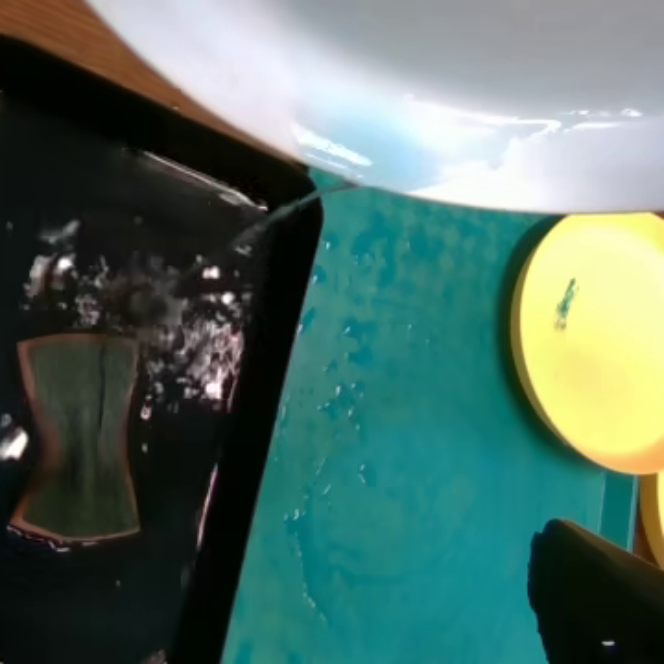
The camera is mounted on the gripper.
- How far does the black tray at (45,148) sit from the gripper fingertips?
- 24.9 cm
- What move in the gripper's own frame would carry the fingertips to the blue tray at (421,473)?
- 10.6 cm right, then 16.0 cm down, then 21.5 cm forward
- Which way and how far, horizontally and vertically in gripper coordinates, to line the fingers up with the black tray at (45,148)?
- 9.6 cm left, then 2.5 cm up
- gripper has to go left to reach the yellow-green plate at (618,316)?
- no
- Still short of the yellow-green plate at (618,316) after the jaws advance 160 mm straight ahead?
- yes
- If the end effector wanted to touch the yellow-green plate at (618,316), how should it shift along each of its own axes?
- 27.4 cm right, then 10.8 cm down, then 32.6 cm forward
